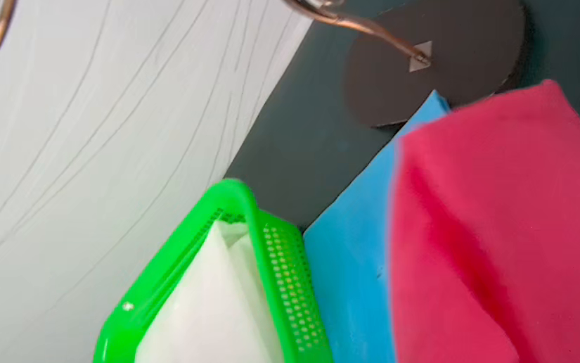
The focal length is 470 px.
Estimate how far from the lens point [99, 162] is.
Roughly 67.1 centimetres.
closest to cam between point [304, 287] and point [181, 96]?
Point [304, 287] is nearer.
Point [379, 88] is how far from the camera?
Its depth is about 48.3 centimetres.
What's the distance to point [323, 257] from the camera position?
Point [323, 257] sits about 49.4 centimetres away.
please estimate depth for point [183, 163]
Maybe 72.1 centimetres.
